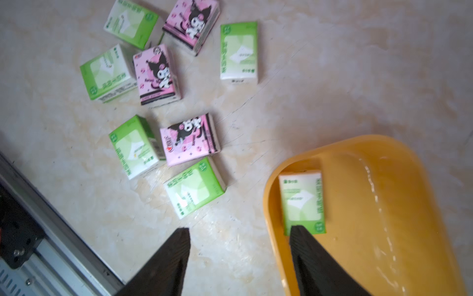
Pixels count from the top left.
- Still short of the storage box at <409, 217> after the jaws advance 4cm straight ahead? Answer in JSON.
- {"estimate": true}
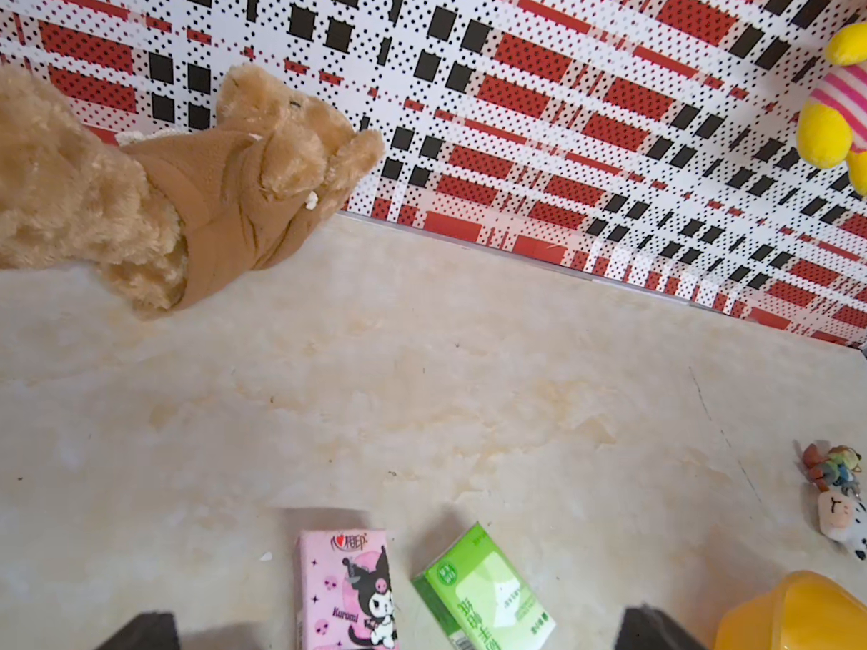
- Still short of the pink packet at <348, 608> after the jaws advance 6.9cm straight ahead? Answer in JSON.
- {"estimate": true}
